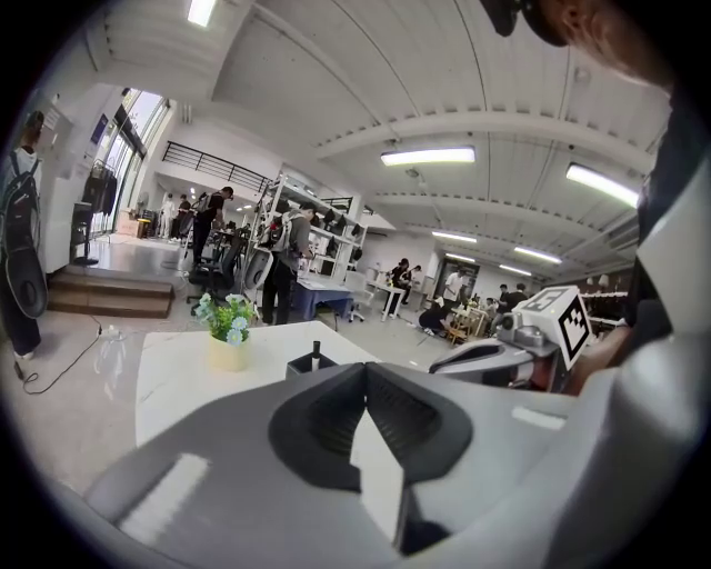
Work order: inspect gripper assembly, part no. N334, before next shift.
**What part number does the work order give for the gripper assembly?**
N334

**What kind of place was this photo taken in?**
It was taken in a large indoor workspace with a white ceiling and several work areas.

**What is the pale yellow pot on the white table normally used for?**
It is used to hold a plant or flowers.

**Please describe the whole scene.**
A grey gripper with dark jaws fills the foreground, in front of a white table with a small pot of blue flowers and a dark holder. Behind it, several people stand or work around tables and shelves in a big, bright room. Long ceiling lights hang overhead, and there are tall windows on the left.

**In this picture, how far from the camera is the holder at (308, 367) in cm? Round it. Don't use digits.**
thirty-four centimetres

